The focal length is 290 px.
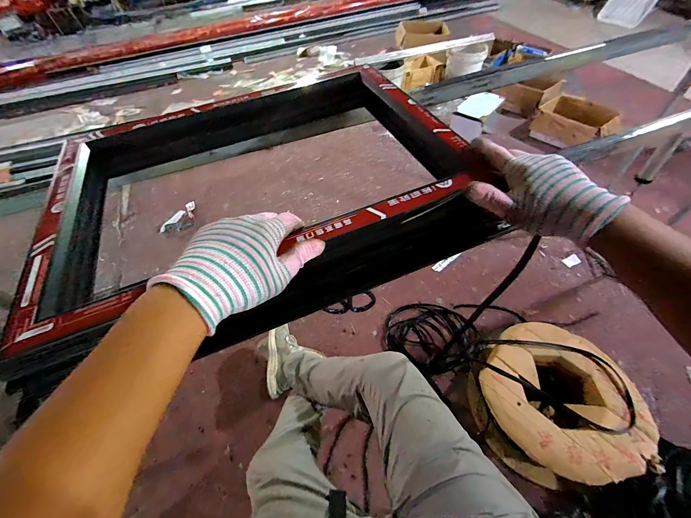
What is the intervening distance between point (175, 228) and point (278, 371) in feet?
4.140

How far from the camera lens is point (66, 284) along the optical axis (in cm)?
35.2

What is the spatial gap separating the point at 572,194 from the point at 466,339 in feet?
3.354

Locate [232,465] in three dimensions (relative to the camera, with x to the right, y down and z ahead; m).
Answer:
(-0.417, 0.762, 1.086)

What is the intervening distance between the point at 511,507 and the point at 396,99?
703 mm

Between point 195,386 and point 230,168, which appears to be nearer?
point 195,386

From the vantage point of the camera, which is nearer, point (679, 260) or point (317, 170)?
point (679, 260)

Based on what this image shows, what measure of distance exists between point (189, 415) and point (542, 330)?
1.346 meters

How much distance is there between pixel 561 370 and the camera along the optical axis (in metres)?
1.014

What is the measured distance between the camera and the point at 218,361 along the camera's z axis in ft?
3.887

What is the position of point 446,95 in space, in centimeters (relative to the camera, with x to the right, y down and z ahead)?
(26.1, -42.1, 76.0)

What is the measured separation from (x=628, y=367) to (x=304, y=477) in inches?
54.69

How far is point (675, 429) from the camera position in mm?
1079

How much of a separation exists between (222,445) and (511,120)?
284.8 centimetres

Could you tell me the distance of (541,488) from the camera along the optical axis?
3.011ft

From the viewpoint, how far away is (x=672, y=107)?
1381 millimetres

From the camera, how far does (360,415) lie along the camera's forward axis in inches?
28.86

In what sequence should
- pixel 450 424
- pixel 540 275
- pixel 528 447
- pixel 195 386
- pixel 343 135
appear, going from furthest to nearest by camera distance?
pixel 343 135 → pixel 540 275 → pixel 195 386 → pixel 528 447 → pixel 450 424

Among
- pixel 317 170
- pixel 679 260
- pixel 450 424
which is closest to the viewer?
pixel 679 260

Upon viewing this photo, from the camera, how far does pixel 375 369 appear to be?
0.698m

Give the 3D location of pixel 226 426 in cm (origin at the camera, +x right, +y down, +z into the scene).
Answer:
(-45.6, 64.3, 113.3)

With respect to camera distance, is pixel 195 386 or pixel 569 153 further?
pixel 195 386

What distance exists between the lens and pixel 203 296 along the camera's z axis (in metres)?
0.227
